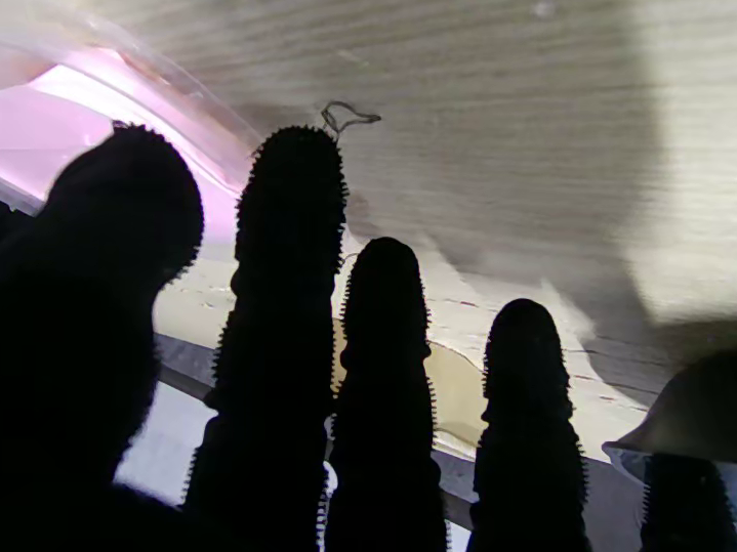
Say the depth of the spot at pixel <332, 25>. 0.085 metres
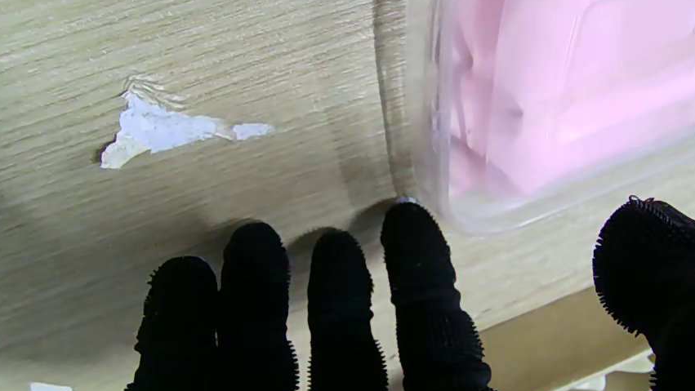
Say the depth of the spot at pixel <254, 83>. 0.104 metres
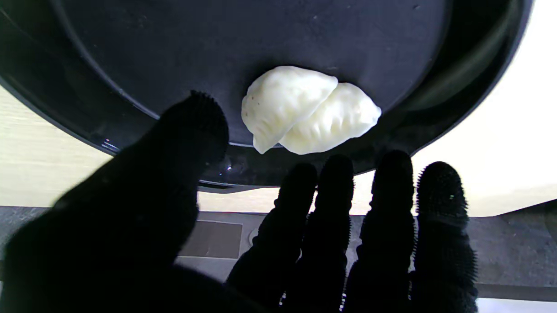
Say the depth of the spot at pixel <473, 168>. 0.271 metres
